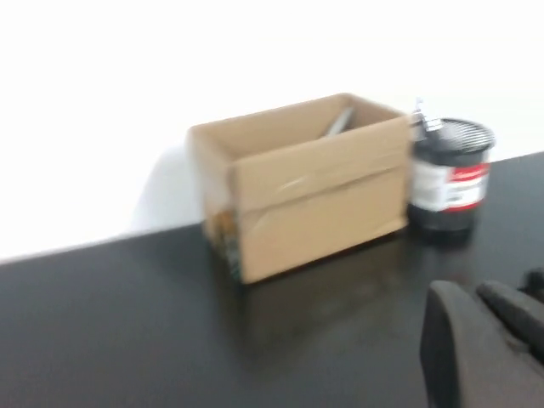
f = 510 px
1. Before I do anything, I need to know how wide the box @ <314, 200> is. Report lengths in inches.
8.7 in
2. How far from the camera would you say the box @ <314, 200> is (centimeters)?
48.9 cm
